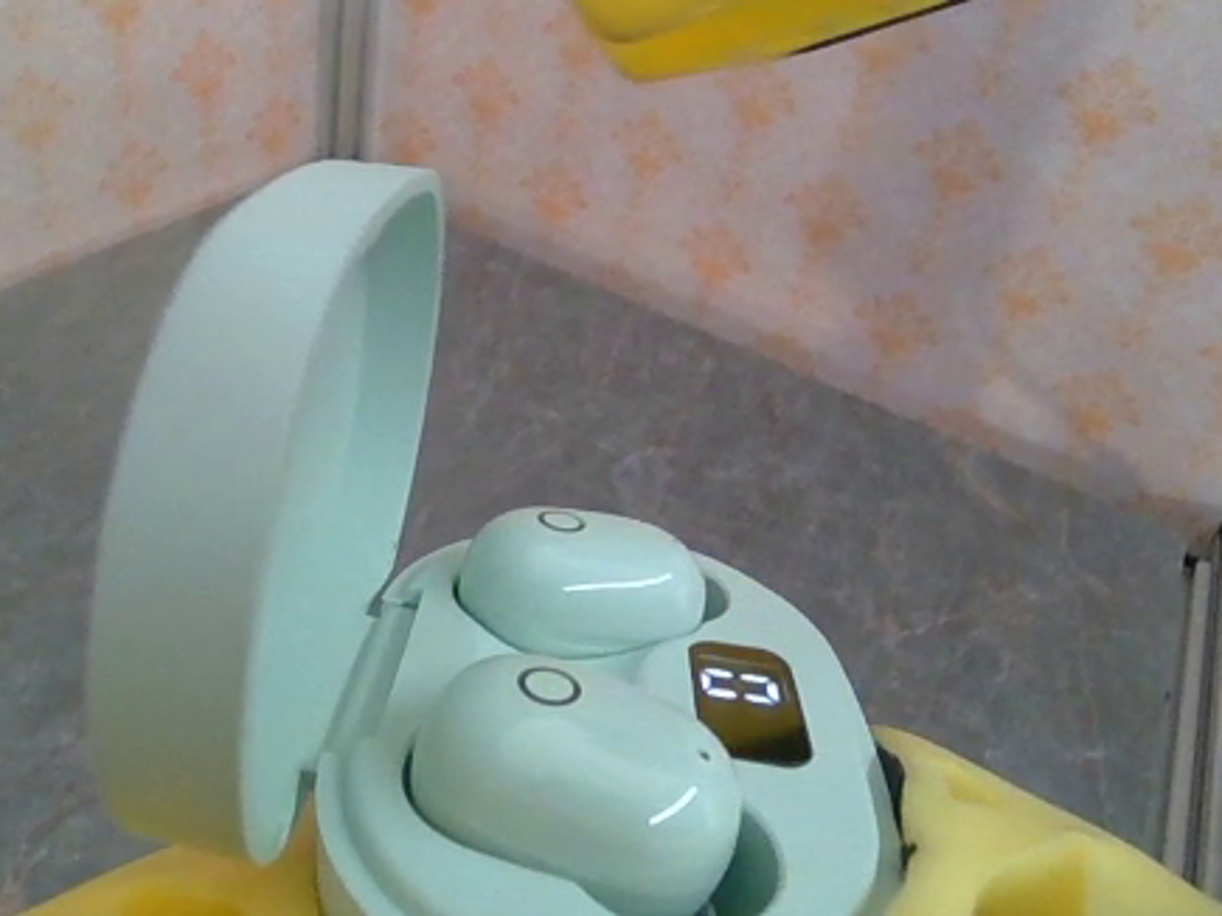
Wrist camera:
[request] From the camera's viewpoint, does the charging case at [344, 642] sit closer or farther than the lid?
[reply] Farther
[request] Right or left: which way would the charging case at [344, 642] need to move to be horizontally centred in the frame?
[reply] Right
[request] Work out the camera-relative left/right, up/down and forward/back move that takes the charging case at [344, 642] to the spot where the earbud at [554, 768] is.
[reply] Right 1.7 centimetres; down 0.3 centimetres; back 2.1 centimetres
